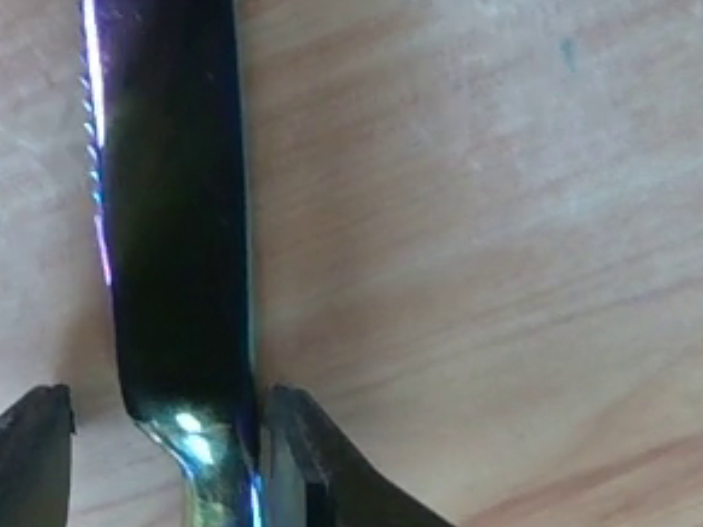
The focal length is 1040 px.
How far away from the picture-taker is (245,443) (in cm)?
14.8

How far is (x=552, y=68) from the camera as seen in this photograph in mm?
132

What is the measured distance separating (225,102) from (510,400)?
0.060 m

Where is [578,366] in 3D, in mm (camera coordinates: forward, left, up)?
(150, -31, -14)

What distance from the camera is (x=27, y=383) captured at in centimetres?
14.7

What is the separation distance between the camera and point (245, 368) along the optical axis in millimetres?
143

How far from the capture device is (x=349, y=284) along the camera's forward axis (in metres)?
0.143

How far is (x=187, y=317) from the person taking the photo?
5.41 inches

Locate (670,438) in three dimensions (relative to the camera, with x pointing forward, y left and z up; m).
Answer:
(0.155, -0.045, -0.025)

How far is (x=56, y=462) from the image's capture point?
5.05 inches

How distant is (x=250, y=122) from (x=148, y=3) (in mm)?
20

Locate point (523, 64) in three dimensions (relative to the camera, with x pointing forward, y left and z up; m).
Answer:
(0.131, -0.020, 0.024)

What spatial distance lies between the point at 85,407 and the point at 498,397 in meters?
0.060

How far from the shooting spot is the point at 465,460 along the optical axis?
15.5 cm

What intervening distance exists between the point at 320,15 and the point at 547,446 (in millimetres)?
70

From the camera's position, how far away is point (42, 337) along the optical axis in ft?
0.472

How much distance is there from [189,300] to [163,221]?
12mm

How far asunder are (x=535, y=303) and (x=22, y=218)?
0.230 feet
